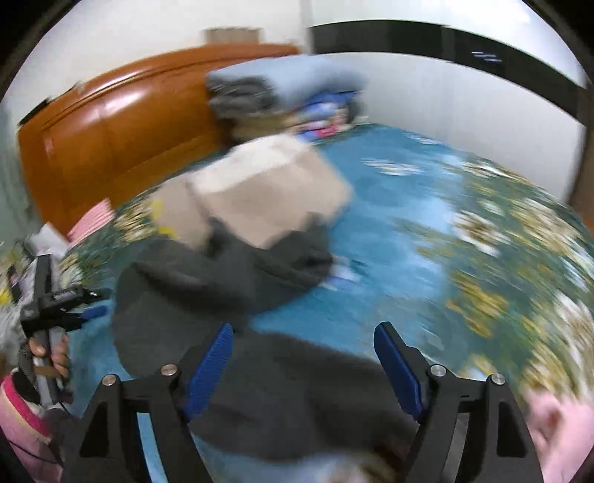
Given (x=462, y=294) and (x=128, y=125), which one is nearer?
(x=462, y=294)

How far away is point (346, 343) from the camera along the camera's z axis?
287mm

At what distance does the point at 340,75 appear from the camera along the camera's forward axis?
791 millimetres

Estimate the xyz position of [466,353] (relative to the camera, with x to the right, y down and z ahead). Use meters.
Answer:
(0.235, 0.130, 0.242)

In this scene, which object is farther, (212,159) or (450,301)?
(212,159)

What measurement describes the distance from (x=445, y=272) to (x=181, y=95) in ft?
3.77

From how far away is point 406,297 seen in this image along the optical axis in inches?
12.90

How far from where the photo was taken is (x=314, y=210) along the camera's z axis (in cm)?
41.6

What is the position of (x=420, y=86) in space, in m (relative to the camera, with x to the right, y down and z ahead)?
(0.765, -1.131, 0.987)

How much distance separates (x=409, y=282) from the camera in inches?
13.70

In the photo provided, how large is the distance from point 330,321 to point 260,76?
83.1cm

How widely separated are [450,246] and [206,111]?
1107 mm

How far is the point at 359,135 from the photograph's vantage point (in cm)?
101.4

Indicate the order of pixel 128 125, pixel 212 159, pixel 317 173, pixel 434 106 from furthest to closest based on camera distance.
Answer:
1. pixel 434 106
2. pixel 212 159
3. pixel 128 125
4. pixel 317 173

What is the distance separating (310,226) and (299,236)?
0.129 ft

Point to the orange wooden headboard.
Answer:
[111,126]

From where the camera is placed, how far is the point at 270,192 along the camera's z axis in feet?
1.21

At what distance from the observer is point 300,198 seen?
1.321 ft
